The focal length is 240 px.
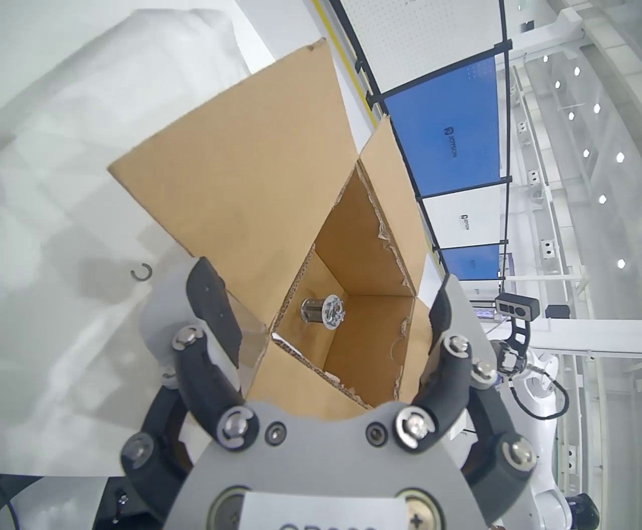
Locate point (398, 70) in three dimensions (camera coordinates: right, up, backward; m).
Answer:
(0.619, 1.709, -2.012)

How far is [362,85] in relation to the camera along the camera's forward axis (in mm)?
2209

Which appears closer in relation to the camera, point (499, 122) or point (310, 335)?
point (310, 335)

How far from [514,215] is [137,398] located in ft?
20.264

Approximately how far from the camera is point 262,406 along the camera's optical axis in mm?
63

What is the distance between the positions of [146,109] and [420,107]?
2662mm

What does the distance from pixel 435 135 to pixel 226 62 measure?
8.952 feet

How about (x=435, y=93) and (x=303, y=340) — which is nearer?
(x=303, y=340)

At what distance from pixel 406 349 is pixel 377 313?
3.79 inches

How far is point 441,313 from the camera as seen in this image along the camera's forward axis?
0.103m

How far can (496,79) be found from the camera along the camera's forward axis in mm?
1859

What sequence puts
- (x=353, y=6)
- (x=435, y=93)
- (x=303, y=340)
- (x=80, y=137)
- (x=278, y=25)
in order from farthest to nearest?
1. (x=435, y=93)
2. (x=353, y=6)
3. (x=278, y=25)
4. (x=303, y=340)
5. (x=80, y=137)

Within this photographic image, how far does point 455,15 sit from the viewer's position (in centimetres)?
155.8

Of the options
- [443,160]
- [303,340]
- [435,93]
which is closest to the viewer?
[303,340]

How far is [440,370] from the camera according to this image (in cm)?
7.6

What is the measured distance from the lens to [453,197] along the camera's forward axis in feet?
10.452

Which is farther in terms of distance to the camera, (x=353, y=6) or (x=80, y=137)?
(x=353, y=6)

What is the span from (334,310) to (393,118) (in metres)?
2.655

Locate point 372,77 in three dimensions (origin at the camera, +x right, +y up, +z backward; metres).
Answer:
(0.415, 1.720, -2.122)

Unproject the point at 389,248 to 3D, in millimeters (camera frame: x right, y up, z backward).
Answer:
(103, 28, -392)

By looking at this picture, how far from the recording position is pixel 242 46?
344mm

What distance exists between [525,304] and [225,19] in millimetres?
657

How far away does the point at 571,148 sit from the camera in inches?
165.92
